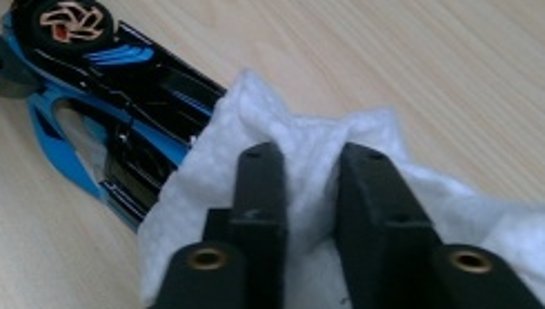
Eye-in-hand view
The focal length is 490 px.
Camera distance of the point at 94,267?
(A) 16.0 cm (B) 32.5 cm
A
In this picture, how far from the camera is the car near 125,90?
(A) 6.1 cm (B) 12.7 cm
B
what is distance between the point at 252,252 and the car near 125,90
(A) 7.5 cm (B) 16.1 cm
A
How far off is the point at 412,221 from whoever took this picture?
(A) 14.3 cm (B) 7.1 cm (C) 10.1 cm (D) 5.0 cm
B
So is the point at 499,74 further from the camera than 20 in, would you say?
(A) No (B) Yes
A
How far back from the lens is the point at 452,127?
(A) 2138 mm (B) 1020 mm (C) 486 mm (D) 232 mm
D
